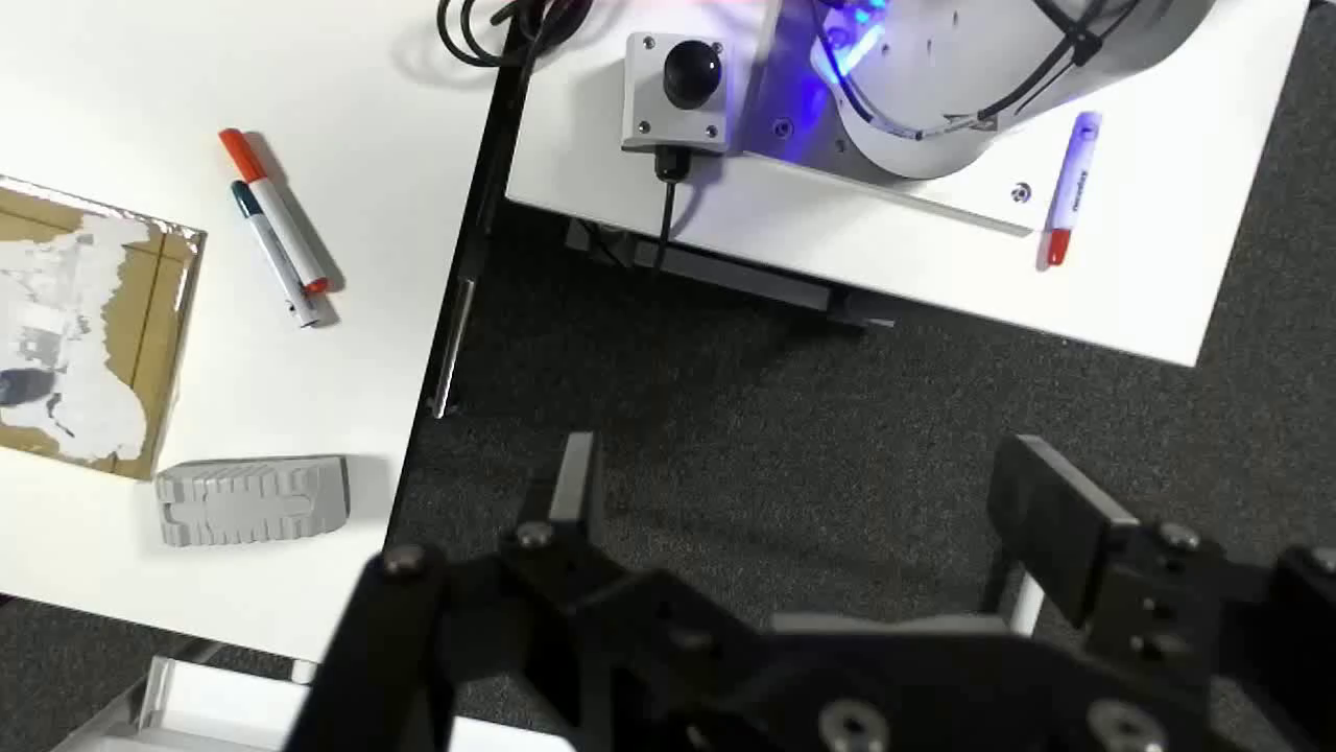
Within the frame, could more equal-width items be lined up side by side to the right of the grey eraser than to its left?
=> yes
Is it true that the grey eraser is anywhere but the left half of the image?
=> no
